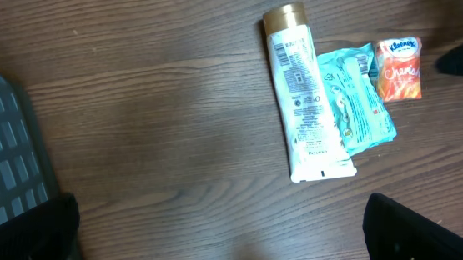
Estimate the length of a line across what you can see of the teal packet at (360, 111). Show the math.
True size ~ 12.2 cm
Edges: (343, 49), (371, 147)
Size in pixels = sqrt((371 - 343)**2 + (147 - 49)**2) = 102 px
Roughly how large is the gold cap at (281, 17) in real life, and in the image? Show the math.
True size ~ 4.4 cm
Edges: (264, 23), (304, 11)
Size in pixels = sqrt((304 - 264)**2 + (23 - 11)**2) = 42 px
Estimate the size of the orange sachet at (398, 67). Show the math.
True size ~ 7.0 cm
Edges: (398, 39), (398, 99)
Size in pixels = 99 - 39 = 60 px
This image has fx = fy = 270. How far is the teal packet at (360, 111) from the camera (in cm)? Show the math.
Depth = focal length * true size / size in pixels = 270 * 12.2 / 102 = 32.3 cm
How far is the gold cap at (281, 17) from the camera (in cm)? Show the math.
Depth = focal length * true size / size in pixels = 270 * 4.4 / 42 = 28.3 cm
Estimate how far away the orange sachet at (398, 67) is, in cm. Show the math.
Depth = focal length * true size / size in pixels = 270 * 7.0 / 60 = 31.5 cm
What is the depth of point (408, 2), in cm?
34.0
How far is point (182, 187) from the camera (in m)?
0.35
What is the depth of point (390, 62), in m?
0.31
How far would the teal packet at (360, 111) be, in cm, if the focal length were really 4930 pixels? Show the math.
Depth = focal length * true size / size in pixels = 4930 * 12.2 / 102 = 589.7 cm
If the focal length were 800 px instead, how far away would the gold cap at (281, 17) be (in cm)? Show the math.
Depth = focal length * true size / size in pixels = 800 * 4.4 / 42 = 83.8 cm
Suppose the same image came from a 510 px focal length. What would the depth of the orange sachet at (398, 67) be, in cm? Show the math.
Depth = focal length * true size / size in pixels = 510 * 7.0 / 60 = 59.5 cm
